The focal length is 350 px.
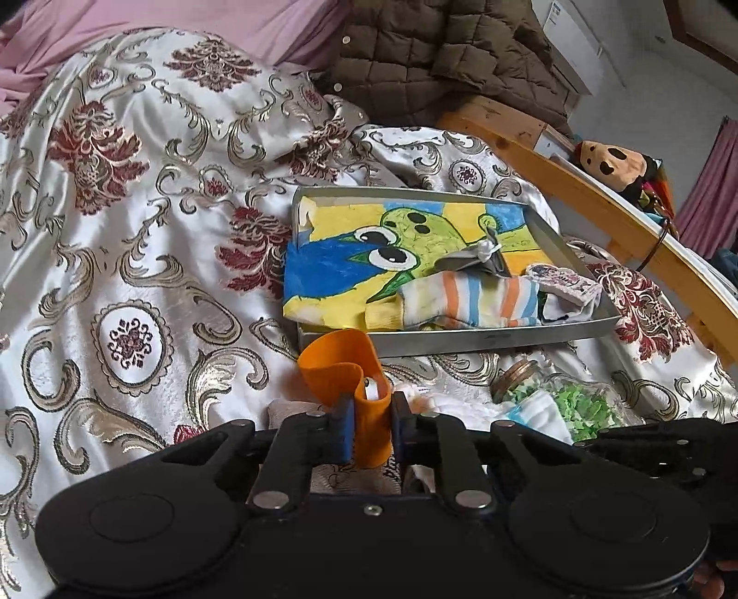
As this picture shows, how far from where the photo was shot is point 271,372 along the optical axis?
0.24 metres

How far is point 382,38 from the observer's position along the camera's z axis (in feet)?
2.05

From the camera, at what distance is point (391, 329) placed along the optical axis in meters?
0.30

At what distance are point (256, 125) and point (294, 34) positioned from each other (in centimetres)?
58.0

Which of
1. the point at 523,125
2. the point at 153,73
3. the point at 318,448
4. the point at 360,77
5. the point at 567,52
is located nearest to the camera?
the point at 318,448

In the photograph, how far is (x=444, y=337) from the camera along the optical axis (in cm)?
28.6

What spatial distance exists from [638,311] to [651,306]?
0.02m

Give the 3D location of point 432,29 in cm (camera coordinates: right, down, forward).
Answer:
(13.7, -67.0, 58.5)

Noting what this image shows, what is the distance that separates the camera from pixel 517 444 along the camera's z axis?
0.08m

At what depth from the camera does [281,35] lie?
70.6 cm

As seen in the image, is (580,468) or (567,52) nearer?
(580,468)

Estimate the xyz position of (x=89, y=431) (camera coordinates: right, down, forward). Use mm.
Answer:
(-157, 63, 135)

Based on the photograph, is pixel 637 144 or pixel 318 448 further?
pixel 637 144

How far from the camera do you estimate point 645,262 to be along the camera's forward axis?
1.391ft

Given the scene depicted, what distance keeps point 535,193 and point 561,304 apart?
301 mm

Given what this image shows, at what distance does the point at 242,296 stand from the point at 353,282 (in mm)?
113

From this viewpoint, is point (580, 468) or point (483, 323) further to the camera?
point (483, 323)

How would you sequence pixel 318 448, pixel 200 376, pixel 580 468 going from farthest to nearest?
pixel 200 376
pixel 318 448
pixel 580 468

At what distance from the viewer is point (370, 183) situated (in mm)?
544

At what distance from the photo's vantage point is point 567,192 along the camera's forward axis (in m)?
0.53

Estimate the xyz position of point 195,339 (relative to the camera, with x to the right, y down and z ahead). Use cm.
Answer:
(-13.0, 1.6, 22.9)

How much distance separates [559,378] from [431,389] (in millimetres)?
123

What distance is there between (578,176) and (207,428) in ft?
2.20
